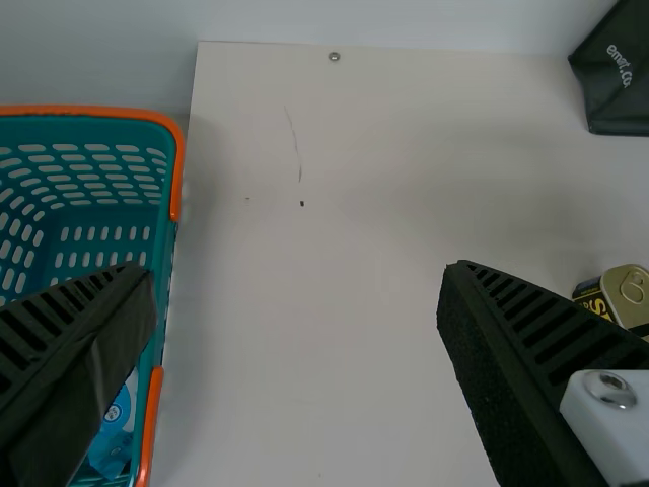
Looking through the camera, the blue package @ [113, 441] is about sixteen inches away.
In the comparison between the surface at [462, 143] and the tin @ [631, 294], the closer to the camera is the tin @ [631, 294].
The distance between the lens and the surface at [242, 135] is eighteen inches.
